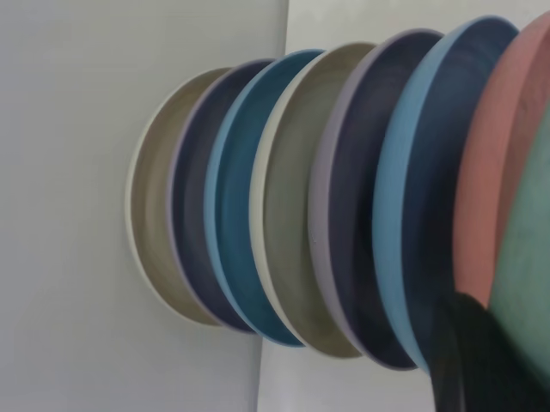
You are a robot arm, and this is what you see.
Is the spot at (199,229) in excess of 0.7 meters from the lens?

no

need distance the spot at (333,28) to the spot at (199,229)

The distance of the spot at (333,28) from the spot at (199,229) is about 0.268 meters.

what is the distance from camera to the spot at (333,28) minus the distance to the spot at (327,227)

Relative to the camera, the spot at (333,28) is deeper than the spot at (327,227) by 0.251 meters.

What's the spatial distance between the spot at (365,93) and the spot at (500,106)?

The actual distance between the spot at (365,93) and the spot at (500,106) is close to 0.071 meters.

How far away does the spot at (288,181) sit from the point where this was shot?

The distance from the camera to the spot at (288,181) is 0.271 meters.

From this vantage point, how far off is the spot at (500,106)?

The camera's distance to the spot at (500,106) comes out to 0.189 meters.

In this picture, how far from the camera is the spot at (264,396)?

From where the picture was taken, the spot at (264,396) is about 0.526 meters away.

Camera distance of the spot at (365,93)?

The spot at (365,93) appears at a camera distance of 0.246 meters.

